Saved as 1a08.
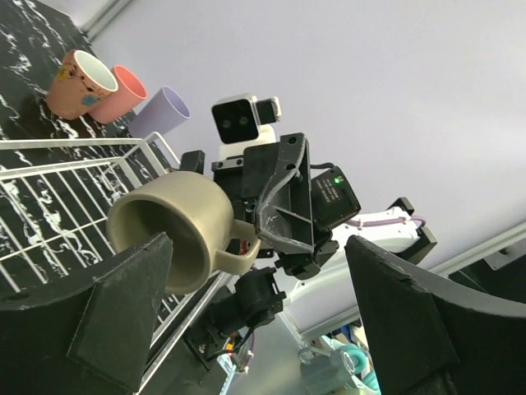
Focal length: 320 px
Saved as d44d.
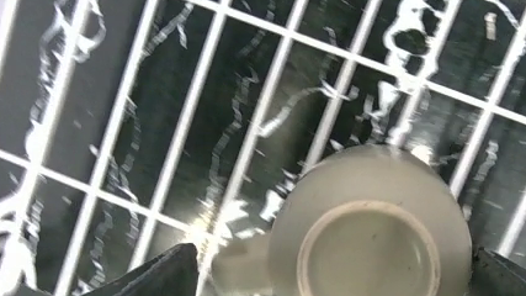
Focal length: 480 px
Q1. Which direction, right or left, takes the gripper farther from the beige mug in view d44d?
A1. left

